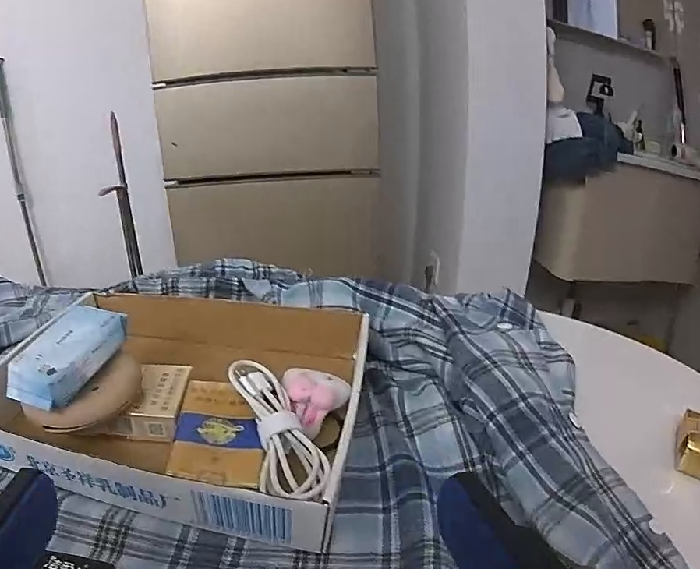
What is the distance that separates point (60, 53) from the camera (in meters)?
1.30

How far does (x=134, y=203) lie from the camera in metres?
1.55

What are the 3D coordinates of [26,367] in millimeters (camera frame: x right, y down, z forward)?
(-185, 45, 227)

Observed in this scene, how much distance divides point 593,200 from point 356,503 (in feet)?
4.38

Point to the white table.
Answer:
(635, 380)

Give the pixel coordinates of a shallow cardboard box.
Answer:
[167,501]

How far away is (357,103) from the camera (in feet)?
3.52

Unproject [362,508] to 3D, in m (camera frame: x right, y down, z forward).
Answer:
(0.010, 0.119, 0.239)

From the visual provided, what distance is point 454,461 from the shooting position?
10.71 inches

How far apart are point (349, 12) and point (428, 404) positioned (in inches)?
38.51

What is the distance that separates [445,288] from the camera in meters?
1.50

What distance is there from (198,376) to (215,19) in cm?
92.8

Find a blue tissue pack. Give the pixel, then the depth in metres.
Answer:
[66,372], 0.234 metres

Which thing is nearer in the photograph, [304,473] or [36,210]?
[304,473]

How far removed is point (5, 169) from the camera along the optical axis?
1.42 meters

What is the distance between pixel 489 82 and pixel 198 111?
0.74m

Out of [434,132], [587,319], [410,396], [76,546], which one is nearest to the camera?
[76,546]

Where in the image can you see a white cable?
(284, 435)

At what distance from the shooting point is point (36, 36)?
1256 millimetres

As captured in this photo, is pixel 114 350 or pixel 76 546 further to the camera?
pixel 114 350

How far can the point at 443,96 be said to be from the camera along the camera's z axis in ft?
4.44

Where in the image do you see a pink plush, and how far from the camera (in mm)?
[316, 396], 287 mm
